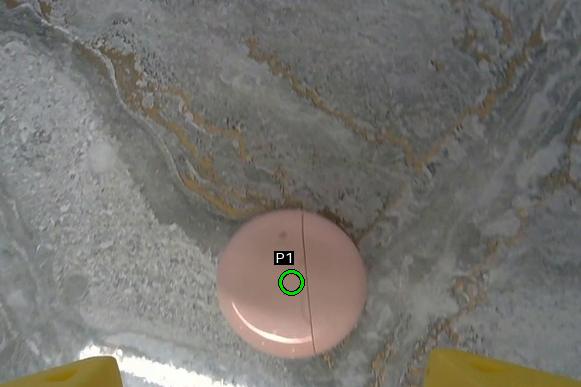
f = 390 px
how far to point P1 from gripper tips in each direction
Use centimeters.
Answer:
0.6 right / 0.5 up / 3.1 forward
